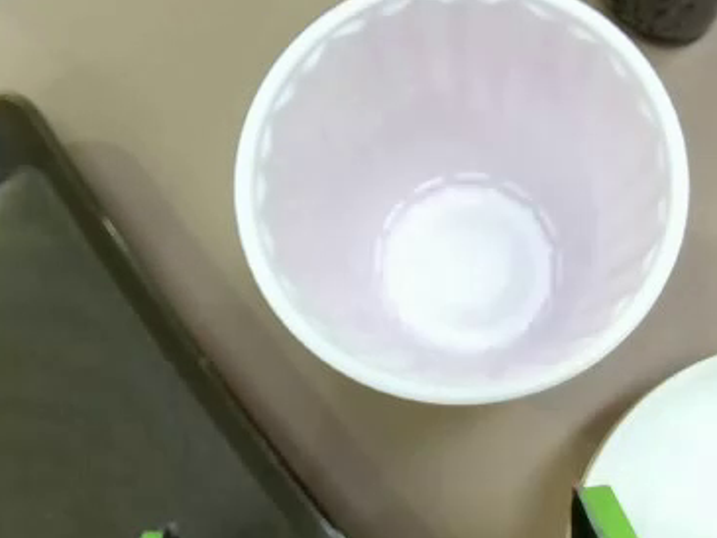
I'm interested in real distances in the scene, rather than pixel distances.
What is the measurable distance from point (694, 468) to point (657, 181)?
11.0 cm

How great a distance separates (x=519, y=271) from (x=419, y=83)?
0.272 feet

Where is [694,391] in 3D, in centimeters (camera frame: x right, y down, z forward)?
(9.8, 3.6, 19.1)

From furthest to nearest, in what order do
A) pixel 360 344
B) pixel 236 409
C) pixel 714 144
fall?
1. pixel 714 144
2. pixel 236 409
3. pixel 360 344

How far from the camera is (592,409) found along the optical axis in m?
0.23

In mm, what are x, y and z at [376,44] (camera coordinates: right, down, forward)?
(4, -54, 166)

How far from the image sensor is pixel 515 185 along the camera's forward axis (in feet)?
0.79

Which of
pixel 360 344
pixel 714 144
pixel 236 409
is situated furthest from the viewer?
pixel 714 144

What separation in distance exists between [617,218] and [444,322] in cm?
8.4

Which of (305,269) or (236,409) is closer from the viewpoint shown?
(305,269)

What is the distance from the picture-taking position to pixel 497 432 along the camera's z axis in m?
0.23

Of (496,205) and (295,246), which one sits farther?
(496,205)

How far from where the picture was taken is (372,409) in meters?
0.24

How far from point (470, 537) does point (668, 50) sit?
0.635ft

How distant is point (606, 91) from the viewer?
0.16 m

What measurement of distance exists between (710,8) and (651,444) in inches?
5.95

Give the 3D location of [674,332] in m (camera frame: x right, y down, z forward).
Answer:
(0.109, 0.023, 0.229)

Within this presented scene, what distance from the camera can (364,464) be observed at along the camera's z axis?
236 mm

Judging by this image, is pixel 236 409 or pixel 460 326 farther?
pixel 460 326

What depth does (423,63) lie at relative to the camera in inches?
7.11

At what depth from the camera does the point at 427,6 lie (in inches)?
6.19

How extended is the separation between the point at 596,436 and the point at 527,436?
0.02 m

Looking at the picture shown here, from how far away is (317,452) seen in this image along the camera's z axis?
23.9 centimetres
